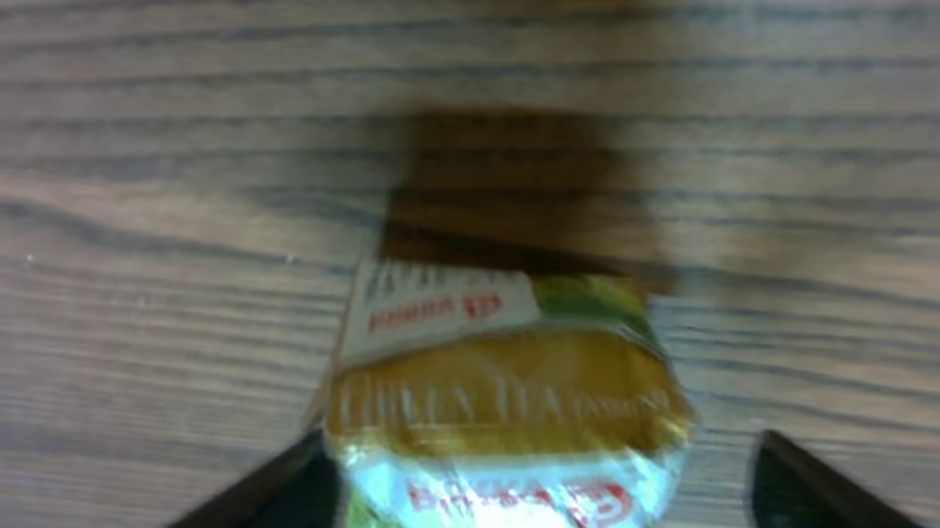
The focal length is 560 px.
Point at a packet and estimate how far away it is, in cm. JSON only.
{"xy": [509, 415], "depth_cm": 7.7}
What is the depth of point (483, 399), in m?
0.078
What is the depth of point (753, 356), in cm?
11.8
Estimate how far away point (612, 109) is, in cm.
9.5
